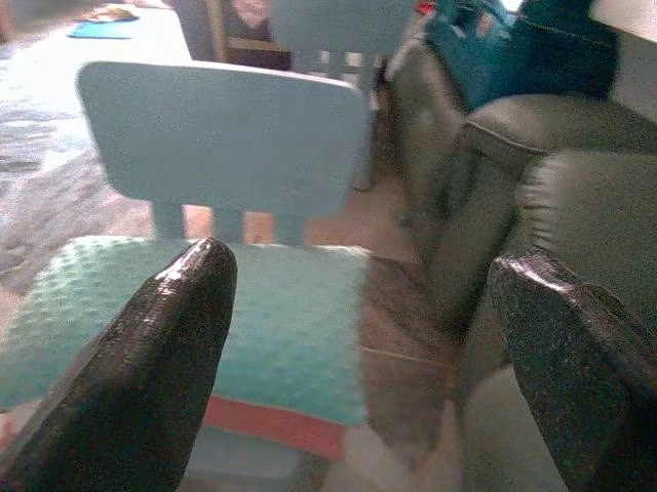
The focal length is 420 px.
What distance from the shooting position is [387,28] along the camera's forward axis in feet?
3.561

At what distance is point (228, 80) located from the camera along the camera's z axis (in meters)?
0.521

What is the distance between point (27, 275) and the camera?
108.1 centimetres

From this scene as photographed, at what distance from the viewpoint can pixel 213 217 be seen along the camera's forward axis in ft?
2.086

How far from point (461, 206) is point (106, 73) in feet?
2.138

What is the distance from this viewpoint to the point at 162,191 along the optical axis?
0.605m

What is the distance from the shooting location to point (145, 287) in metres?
0.073

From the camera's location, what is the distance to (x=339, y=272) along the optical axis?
555mm

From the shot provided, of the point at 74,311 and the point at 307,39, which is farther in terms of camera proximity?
the point at 307,39

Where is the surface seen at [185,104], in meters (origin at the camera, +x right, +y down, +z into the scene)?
(-0.186, -0.172, 0.538)

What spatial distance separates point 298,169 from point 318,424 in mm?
324

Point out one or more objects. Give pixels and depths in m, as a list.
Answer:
- pillow (276,323): 0.468 m

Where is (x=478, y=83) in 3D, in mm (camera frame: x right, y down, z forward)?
(296, -310, 844)

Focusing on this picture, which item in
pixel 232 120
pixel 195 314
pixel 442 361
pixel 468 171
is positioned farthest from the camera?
pixel 442 361

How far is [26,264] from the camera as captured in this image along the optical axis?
43.65 inches

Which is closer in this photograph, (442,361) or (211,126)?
(211,126)

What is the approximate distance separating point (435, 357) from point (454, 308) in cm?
16.6

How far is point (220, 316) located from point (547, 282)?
0.066 meters
